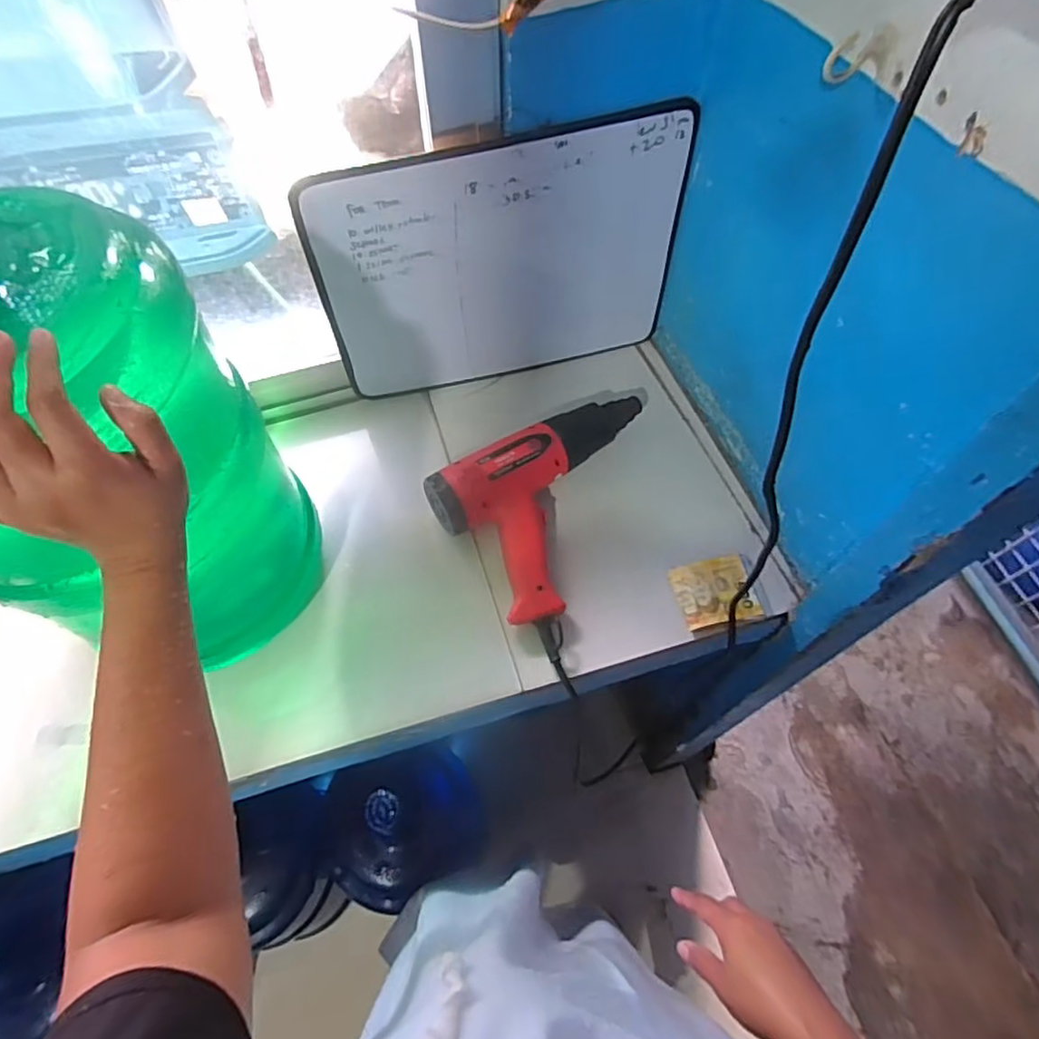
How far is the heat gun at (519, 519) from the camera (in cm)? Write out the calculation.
Edges: (432, 510), (644, 404)
True size ≈ 25.0 cm
Size in pixels = √((644 − 432)² + (510 − 404)²) = 237 px
Focal length ≈ 610 px
Distance from the camera = focal length × true size / size in pixels = 610 × 25.0 / 237 = 64.3 cm
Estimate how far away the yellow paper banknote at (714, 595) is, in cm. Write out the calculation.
Edges: (670, 589), (745, 570)
True size ≈ 7.7 cm
Size in pixels = √((745 − 670)² + (589 − 570)²) = 77 px
Distance from the camera = focal length × true size / size in pixels = 610 × 7.7 / 77 = 61.0 cm
